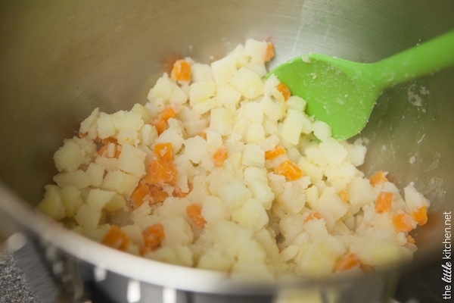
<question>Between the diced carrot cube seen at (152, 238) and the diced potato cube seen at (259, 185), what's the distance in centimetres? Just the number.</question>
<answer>6</answer>
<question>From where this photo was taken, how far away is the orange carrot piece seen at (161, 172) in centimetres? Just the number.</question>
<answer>33</answer>
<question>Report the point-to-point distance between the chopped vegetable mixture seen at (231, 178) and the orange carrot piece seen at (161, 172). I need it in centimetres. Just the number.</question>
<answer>3</answer>
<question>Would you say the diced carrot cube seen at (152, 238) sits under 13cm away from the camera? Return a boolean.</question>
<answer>False</answer>
